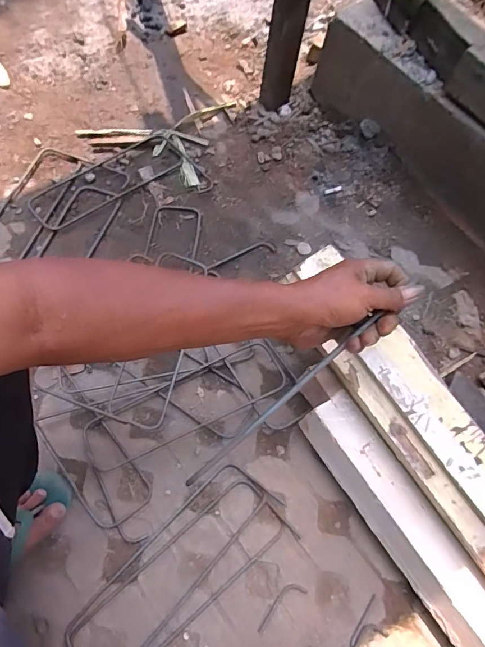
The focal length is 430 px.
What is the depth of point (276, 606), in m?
0.641
